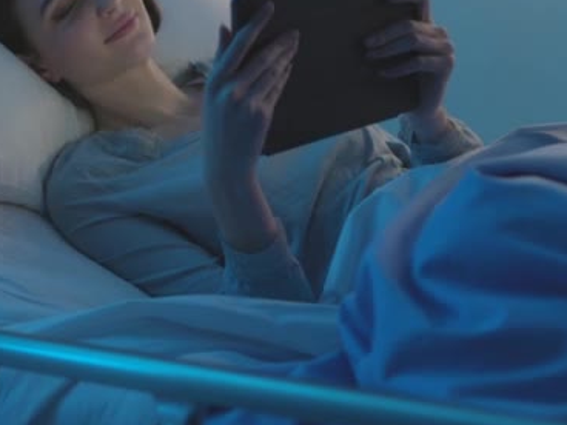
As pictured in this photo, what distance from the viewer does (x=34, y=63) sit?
1545mm

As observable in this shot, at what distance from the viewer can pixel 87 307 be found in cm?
124

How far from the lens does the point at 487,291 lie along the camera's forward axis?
31.1 inches

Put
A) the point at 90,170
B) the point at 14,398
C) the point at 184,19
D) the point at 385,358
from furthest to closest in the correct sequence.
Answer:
the point at 184,19, the point at 90,170, the point at 14,398, the point at 385,358

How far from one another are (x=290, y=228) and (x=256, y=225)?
0.19 metres

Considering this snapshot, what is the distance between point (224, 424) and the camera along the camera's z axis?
2.75 feet

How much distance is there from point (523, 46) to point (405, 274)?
5.39ft

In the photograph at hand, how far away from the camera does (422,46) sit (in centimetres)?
129

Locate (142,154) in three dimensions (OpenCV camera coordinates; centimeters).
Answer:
(-17, -7, 149)

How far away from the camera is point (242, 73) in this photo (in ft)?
3.78

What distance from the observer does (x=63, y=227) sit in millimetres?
1445

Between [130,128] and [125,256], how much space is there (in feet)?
0.67

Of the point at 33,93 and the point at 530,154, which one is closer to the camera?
the point at 530,154

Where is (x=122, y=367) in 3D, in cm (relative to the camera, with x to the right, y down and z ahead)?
(-9, 9, 70)

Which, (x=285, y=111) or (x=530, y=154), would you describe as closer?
(x=530, y=154)

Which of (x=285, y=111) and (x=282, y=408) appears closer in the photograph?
(x=282, y=408)

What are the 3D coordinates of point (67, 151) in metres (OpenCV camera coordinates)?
(-0.27, -0.07, 1.49)

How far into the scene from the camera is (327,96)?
125 centimetres

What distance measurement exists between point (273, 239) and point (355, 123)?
6.0 inches

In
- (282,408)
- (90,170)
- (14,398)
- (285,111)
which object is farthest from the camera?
(90,170)

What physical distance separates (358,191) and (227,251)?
0.24m

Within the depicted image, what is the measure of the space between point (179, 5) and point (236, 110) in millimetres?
717

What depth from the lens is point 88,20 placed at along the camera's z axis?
1499mm
